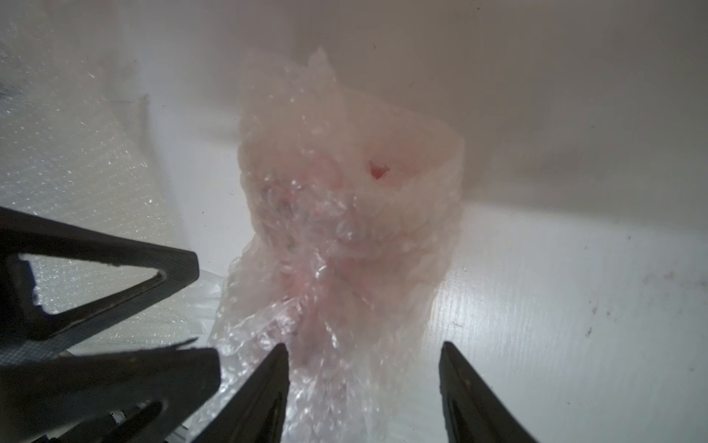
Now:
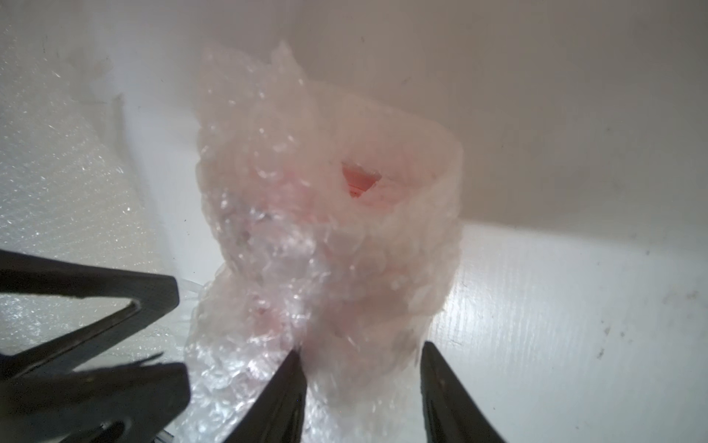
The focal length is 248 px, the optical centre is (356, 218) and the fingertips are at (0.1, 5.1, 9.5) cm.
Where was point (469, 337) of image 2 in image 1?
[469, 319]
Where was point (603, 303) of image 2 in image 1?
[590, 284]
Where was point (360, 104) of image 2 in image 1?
[373, 104]
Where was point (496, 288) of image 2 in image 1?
[493, 272]
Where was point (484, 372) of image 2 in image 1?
[483, 352]
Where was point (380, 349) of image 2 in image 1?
[389, 309]
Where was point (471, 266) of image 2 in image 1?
[471, 251]
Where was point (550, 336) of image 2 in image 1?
[543, 316]
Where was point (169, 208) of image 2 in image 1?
[188, 201]
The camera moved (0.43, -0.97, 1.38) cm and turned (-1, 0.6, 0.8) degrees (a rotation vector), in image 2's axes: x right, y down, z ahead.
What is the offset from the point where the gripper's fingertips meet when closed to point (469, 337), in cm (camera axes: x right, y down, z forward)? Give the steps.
Same point in image 1: (469, 319)
Lens distortion: small
Corrected for the turn = (469, 319) rotated by (1, -0.6, -0.8) degrees = (466, 312)
Disparity in y = 312 - 337 = -25 px
Pixels from centre = 312 - 218 = 94 px
Depth = (focal length * move down - pixels from centre * move ahead) / disparity = (248 * (-0.97) - 94 * 1.38) / (-25) = (-240.56 - 129.72) / (-25) = -370.28 / (-25) = 14.8 cm
Right of the camera ≈ 6.8 cm
Down from the camera ≈ 6.6 cm
From the fingertips = (right, down, depth) - fingertips = (6.8, 6.6, 14.8) - (0.1, 5.1, 9.5) = (6.7, 1.5, 5.3) cm
If I closed now, would that point be between the fingertips? no
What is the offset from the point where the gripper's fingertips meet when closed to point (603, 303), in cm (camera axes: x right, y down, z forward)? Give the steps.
Same point in image 1: (590, 284)
Lens distortion: small
Corrected for the turn = (590, 284) rotated by (1, -0.6, -0.8) degrees = (585, 276)
Disparity in y = 276 - 303 = -27 px
Pixels from centre = 276 - 218 = 58 px
Depth = (focal length * move down - pixels from centre * move ahead) / disparity = (248 * (-0.97) - 58 * 1.38) / (-27) = (-240.56 - 80.04) / (-27) = -320.6 / (-27) = 11.9 cm
Right of the camera ≈ 11.9 cm
Down from the camera ≈ 3.8 cm
From the fingertips = (right, down, depth) - fingertips = (11.9, 3.8, 11.9) - (0.1, 5.1, 9.5) = (11.8, -1.3, 2.4) cm
If I closed now, would that point be between the fingertips? no
